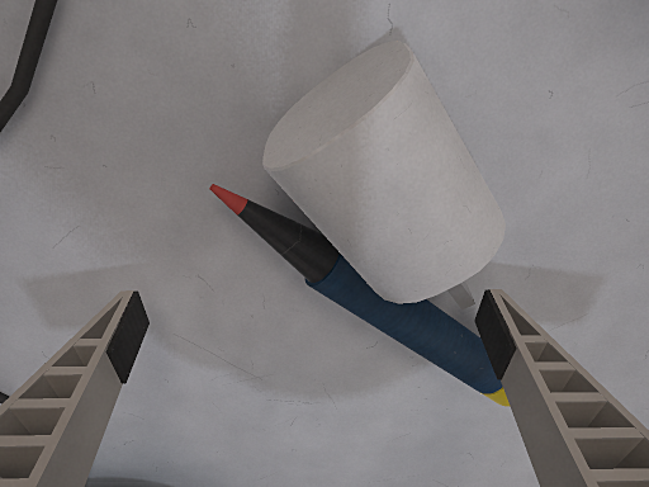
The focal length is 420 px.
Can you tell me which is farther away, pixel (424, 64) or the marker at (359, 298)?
marker at (359, 298)
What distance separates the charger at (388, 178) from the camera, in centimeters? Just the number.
8.2
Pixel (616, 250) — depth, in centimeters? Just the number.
14.6
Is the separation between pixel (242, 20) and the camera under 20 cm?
Yes
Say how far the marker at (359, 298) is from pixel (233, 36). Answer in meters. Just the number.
0.080
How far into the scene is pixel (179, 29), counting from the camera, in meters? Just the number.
0.102
